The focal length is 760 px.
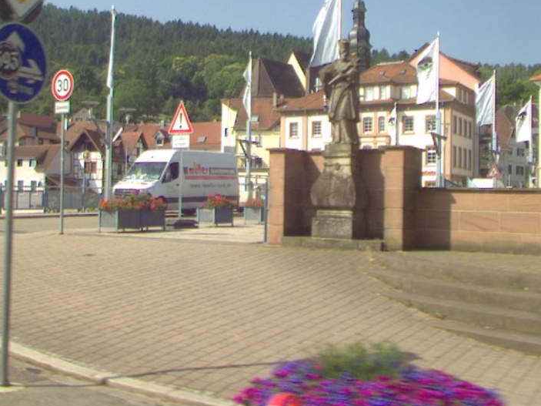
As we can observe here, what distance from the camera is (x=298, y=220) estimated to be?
13.6m

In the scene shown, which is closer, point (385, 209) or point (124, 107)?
point (385, 209)

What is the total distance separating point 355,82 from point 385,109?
67.8 m

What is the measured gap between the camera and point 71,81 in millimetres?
14986

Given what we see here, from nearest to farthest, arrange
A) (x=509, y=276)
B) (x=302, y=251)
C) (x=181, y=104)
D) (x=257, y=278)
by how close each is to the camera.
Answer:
(x=509, y=276) < (x=257, y=278) < (x=302, y=251) < (x=181, y=104)

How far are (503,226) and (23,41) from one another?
28.3 ft

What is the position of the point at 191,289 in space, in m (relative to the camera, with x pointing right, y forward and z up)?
(-1.00, 9.36, -1.02)

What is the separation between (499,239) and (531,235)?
0.49 meters

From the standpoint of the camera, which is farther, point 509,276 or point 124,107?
point 124,107

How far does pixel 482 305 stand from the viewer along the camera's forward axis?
863cm

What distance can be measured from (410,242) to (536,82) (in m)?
55.7

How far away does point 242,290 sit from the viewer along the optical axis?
9.43m

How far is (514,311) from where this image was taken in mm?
8219

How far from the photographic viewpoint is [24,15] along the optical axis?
551 centimetres

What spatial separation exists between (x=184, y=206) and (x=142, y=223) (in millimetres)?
13071

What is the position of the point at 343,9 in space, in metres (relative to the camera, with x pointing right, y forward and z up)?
(2.59, 27.48, 6.73)

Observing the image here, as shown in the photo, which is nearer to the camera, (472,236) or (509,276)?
(509,276)

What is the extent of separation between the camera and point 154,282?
9744 millimetres

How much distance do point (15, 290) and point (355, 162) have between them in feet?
20.4

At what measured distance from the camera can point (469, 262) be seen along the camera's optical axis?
10.5 meters

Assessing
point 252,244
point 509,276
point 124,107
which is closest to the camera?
point 509,276

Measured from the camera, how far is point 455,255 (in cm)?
1169

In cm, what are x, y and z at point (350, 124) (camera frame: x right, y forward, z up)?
(133, 1293, 128)
